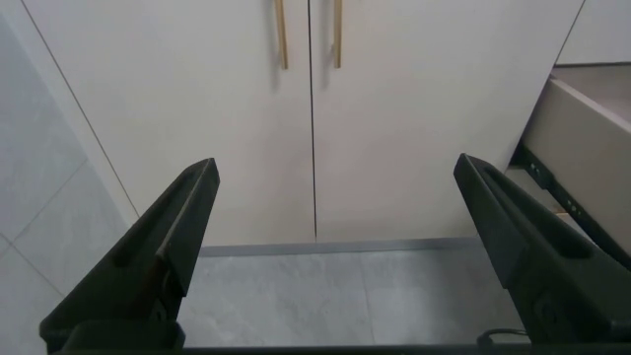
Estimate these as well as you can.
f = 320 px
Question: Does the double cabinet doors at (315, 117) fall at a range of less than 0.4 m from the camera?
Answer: no

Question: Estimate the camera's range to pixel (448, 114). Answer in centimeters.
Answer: The camera is 58.1 cm from pixel (448, 114).

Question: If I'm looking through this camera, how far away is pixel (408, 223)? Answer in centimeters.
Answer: Somewhere near 77.3 cm.

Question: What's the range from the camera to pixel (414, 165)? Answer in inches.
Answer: Depth: 25.9 in.

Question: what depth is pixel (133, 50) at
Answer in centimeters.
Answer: Estimated at 49.3 cm.

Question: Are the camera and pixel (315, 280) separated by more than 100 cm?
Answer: no

